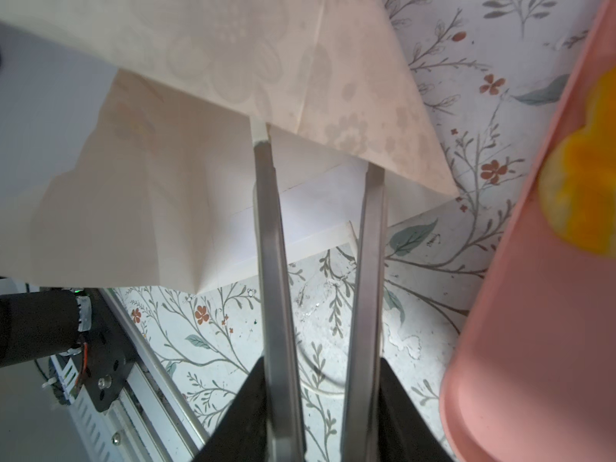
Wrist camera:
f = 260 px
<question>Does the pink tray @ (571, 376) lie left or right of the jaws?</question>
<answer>Right</answer>
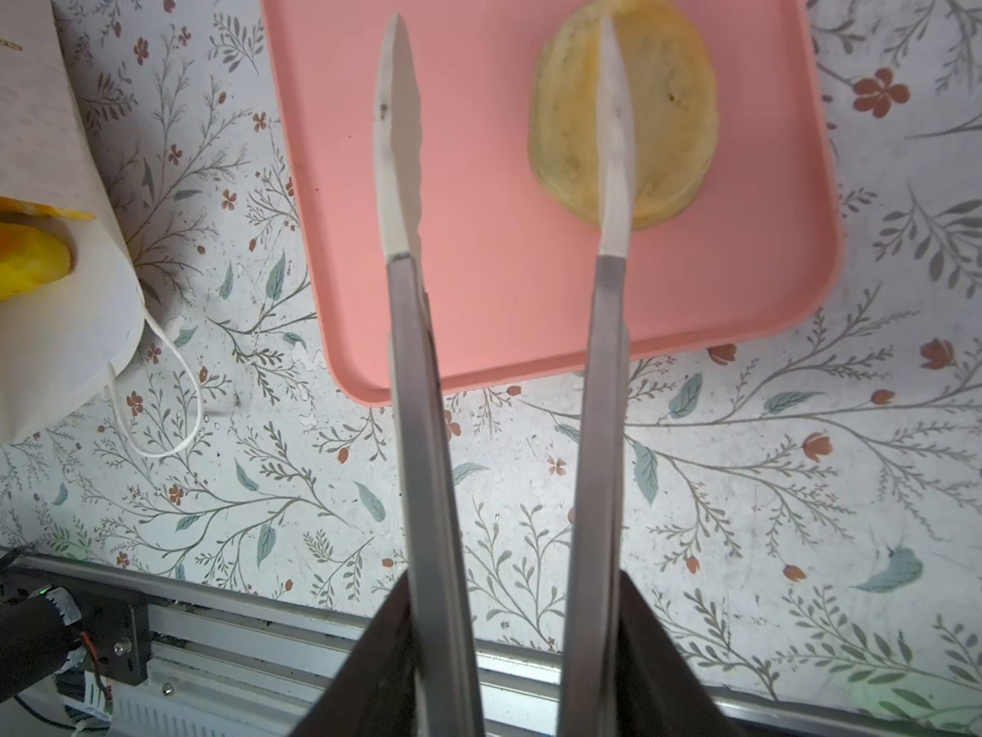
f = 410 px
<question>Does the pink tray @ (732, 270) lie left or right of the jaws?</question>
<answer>Right</answer>
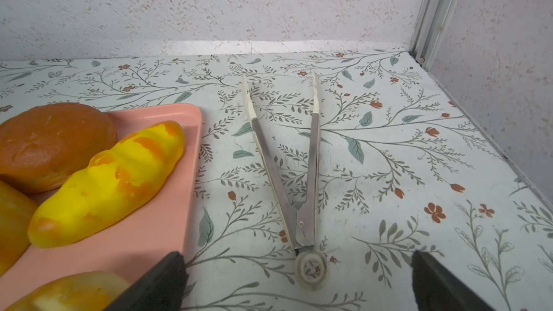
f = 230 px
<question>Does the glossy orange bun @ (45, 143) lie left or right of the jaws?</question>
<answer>Left</answer>
